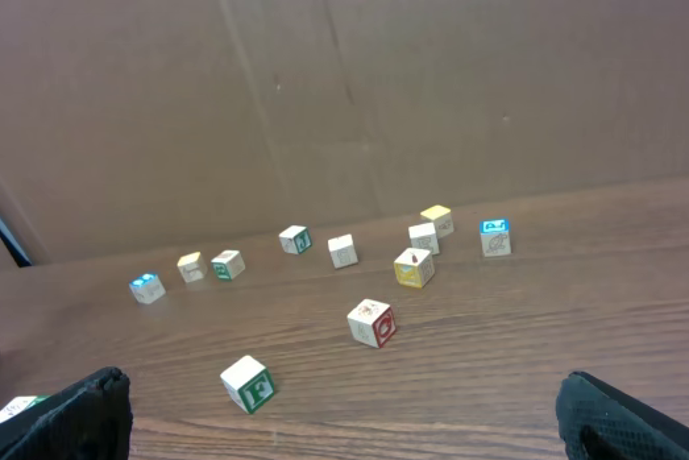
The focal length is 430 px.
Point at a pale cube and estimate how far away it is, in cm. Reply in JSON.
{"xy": [248, 381], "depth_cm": 34.8}
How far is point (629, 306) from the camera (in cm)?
35.3
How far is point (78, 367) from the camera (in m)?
0.494
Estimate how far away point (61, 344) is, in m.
0.551
